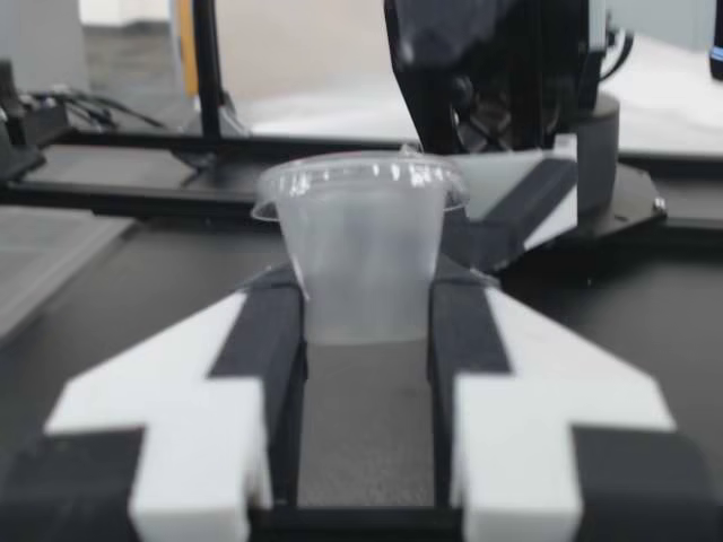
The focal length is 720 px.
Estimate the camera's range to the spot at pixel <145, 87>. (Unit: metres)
4.252 m
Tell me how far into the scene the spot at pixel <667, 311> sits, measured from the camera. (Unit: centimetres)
45.3 cm
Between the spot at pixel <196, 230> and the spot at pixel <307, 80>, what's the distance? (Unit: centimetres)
31.6 cm
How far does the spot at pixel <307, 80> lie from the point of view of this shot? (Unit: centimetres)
83.0 cm
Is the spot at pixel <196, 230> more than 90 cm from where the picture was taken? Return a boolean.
False
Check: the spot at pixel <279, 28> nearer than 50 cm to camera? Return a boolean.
False
